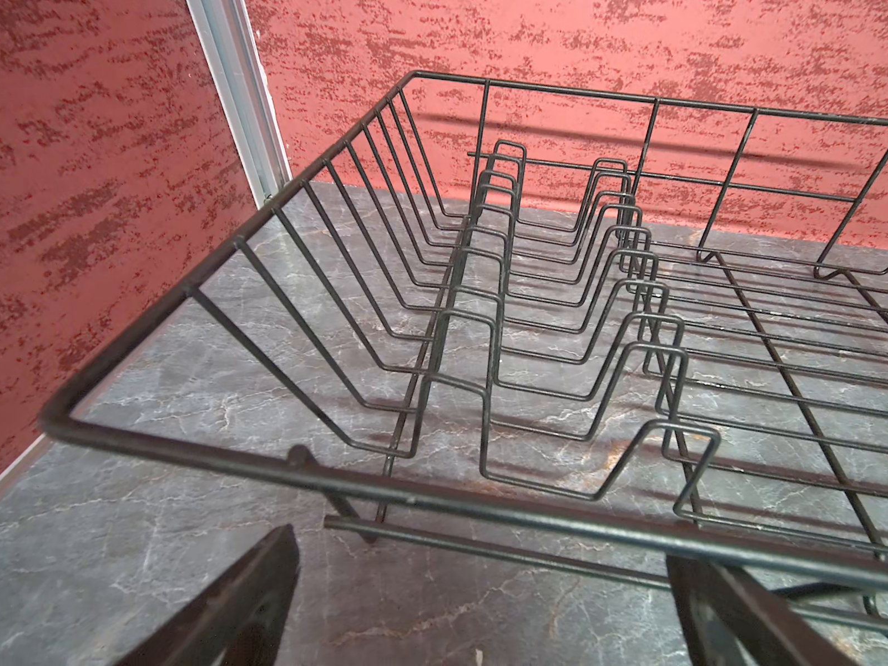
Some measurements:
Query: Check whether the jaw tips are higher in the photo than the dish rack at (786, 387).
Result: no
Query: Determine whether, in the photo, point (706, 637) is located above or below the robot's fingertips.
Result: below
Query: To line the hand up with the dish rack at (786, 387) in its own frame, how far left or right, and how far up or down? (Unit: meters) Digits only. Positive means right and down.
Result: [0.210, 0.060]
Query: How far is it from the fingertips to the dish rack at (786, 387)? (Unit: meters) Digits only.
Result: 0.264
